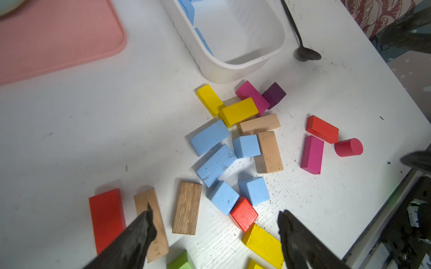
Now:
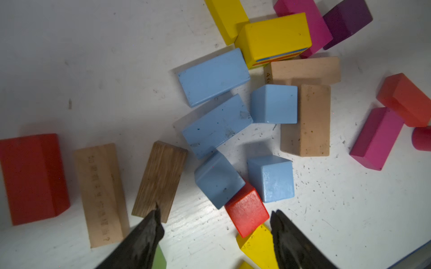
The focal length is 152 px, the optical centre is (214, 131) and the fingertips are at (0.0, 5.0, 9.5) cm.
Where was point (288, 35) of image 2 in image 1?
[245, 109]
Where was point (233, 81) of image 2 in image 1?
[221, 137]
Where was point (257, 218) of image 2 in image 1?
[252, 217]
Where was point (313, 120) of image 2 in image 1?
[269, 151]
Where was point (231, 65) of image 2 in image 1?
[218, 128]
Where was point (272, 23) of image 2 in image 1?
[236, 105]
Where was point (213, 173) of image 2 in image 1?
[219, 192]
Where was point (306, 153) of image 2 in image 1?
[270, 171]
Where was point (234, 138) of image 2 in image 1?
[227, 171]
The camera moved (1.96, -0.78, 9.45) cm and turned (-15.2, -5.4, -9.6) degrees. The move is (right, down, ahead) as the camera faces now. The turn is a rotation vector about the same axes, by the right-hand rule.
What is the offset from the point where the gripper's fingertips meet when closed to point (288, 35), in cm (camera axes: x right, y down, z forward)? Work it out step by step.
Same point in image 1: (245, 109)
Lens distortion: small
Corrected for the turn = (245, 109) rotated by (15.2, 5.4, 9.6) degrees = (270, 72)
Parallax in y = 72 - 35 = 37 px
Pixels from centre = 72 - 131 = -59 px
Depth = (focal length · move down - pixels from centre · move ahead) / parallax = (152 · (-0.78) - (-59) · 9.45) / 37 = (-118.56 - (-557.55)) / 37 = 438.99 / 37 = 11.9 cm
Right of the camera ≈ 5.8 cm
Down from the camera ≈ -7.0 cm
Offset = (right, down, depth) - fingertips = (5.8, -7.0, 11.9) - (0.0, 5.0, 9.5) = (5.8, -12.0, 2.4) cm
Would closing now pinch that exact spot? no
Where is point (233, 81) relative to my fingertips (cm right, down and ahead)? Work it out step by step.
Same point in image 1: (221, 137)
Lens distortion: small, but non-square pixels can throw off triangulation
Depth by eye ≈ 13.5 cm
Right of the camera ≈ 1.7 cm
Down from the camera ≈ -4.1 cm
Offset = (right, down, depth) - fingertips = (1.7, -4.1, 13.5) - (0.0, 5.0, 9.5) = (1.7, -9.1, 4.0) cm
Would closing now pinch that exact spot? no
